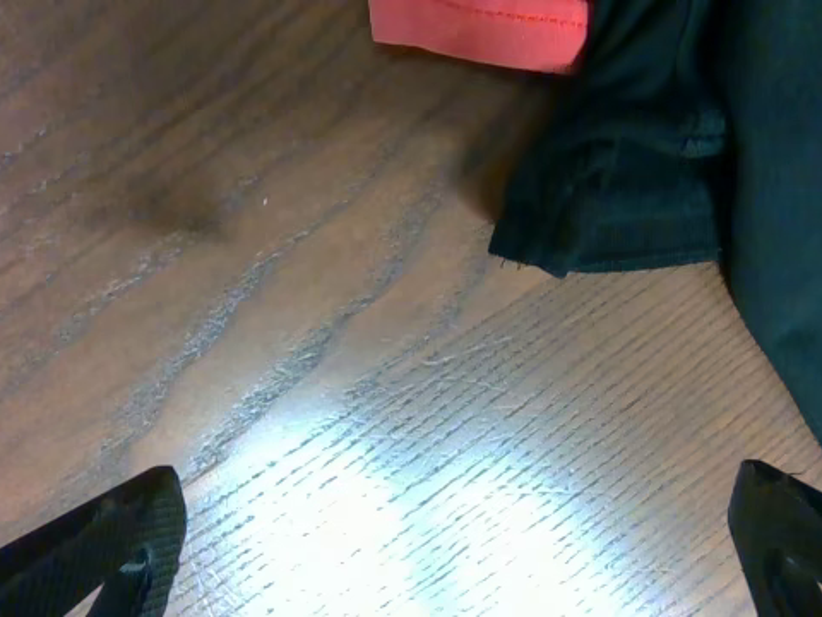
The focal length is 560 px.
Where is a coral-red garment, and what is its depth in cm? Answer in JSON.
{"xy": [509, 33], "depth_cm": 14.0}
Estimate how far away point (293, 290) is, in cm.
15.7
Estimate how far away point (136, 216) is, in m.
0.146
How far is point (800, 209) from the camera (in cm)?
15.7
